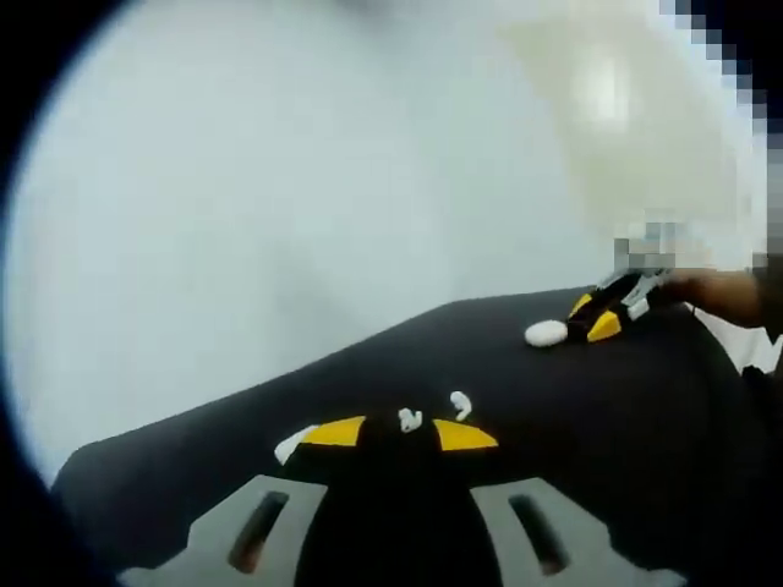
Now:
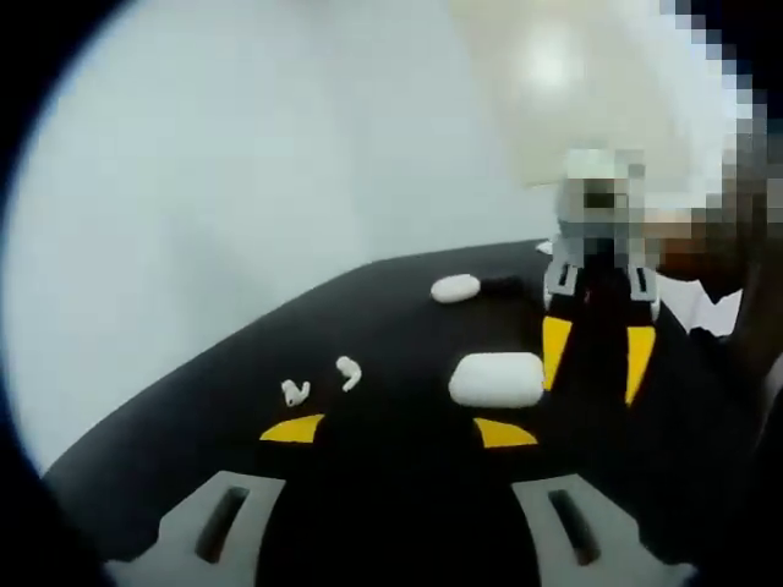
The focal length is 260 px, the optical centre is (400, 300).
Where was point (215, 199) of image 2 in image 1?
[309, 231]
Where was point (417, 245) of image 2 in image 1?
[498, 287]
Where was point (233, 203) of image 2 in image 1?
[326, 236]
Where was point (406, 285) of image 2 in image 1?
[495, 327]
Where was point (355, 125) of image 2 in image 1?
[438, 166]
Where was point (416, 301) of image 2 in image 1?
[508, 343]
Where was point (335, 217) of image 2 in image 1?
[421, 256]
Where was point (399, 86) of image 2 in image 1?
[478, 129]
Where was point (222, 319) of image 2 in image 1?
[309, 345]
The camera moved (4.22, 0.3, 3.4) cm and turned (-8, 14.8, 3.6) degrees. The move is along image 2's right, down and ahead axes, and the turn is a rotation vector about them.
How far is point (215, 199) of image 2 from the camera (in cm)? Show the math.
Same point in image 1: (309, 231)
Lens distortion: too large to triangulate
Estimated depth ≈ 41.5 cm
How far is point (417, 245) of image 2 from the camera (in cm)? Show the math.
Same point in image 1: (498, 287)
Lens distortion: small
With the camera's turn undone = (498, 287) rotated by (8, -14.8, -3.6) degrees = (426, 248)
Disparity in x = 426 - 417 = 9 px, too small to triangulate
Estimated depth ≈ 76.3 cm
